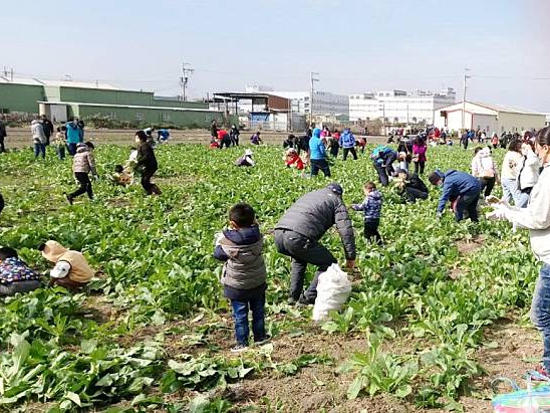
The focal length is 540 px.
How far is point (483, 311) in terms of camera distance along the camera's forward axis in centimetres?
558

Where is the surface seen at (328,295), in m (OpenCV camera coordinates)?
(0.57, 0.96, 5.79)

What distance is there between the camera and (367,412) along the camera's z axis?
4.05m

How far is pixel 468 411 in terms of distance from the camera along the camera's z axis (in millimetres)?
4051

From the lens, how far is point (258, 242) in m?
5.26

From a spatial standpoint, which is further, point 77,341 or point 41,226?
point 41,226

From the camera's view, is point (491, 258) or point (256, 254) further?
point (491, 258)

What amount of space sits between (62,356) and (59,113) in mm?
50335

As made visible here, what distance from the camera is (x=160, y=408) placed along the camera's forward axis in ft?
13.4

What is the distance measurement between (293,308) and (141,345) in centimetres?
186

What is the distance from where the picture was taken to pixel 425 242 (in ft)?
28.7

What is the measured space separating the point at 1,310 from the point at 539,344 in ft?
17.8

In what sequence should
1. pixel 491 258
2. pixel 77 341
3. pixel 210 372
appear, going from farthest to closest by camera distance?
pixel 491 258
pixel 77 341
pixel 210 372

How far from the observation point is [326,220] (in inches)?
244

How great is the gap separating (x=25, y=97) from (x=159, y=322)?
5765 cm

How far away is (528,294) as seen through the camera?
6.10 meters

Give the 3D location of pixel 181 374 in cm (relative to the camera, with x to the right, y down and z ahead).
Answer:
(-78, 139, 447)

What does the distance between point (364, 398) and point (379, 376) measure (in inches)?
8.2

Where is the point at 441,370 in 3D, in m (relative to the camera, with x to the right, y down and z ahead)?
(1.38, 1.36, 4.52)

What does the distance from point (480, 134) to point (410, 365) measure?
52051mm

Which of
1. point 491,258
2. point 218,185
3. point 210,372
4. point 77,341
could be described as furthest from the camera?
point 218,185

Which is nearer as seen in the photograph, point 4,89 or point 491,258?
point 491,258

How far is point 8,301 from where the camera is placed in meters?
5.80
